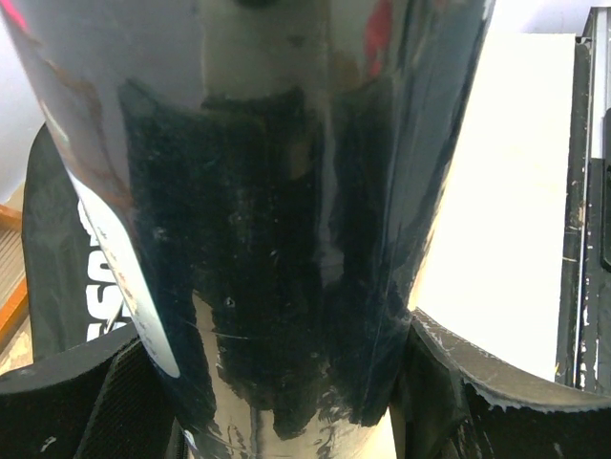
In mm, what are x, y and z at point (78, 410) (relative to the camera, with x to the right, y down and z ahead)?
(-41, 33, 74)

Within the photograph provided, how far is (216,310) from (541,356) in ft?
1.097

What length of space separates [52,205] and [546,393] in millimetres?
547

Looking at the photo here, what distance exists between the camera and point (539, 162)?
16.52 inches

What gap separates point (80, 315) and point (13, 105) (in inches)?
14.38

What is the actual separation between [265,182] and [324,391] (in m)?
0.046

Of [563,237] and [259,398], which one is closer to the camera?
[259,398]

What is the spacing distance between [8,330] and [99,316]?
0.354ft

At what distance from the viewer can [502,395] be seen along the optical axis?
0.065m

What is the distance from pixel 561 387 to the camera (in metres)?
0.074

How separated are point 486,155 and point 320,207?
440 millimetres

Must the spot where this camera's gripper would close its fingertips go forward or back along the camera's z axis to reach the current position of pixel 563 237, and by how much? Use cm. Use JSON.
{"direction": "forward", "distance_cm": 22.0}

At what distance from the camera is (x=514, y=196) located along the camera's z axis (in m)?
0.404

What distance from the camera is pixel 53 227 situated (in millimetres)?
475

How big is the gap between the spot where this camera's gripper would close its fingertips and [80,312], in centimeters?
36.5

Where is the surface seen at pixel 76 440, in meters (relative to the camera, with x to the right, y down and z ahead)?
(-0.041, 0.038, 0.073)

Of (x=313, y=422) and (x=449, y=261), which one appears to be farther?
(x=449, y=261)

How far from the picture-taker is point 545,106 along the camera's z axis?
0.461 meters

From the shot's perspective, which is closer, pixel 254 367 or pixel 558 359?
pixel 254 367

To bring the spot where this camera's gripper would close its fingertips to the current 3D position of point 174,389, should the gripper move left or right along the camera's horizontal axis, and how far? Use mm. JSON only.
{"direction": "left", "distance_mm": 25}

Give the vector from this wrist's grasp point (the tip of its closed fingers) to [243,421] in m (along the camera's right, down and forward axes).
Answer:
(-0.009, 0.012, -0.067)

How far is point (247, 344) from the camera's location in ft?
0.216

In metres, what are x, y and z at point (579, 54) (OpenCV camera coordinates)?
(0.341, -0.218, 0.499)

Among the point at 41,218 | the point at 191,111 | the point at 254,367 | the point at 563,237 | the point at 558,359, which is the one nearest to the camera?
the point at 191,111

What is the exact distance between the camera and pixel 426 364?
9.7 centimetres

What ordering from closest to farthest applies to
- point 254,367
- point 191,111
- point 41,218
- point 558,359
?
1. point 191,111
2. point 254,367
3. point 558,359
4. point 41,218

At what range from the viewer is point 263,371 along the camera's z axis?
0.230 feet
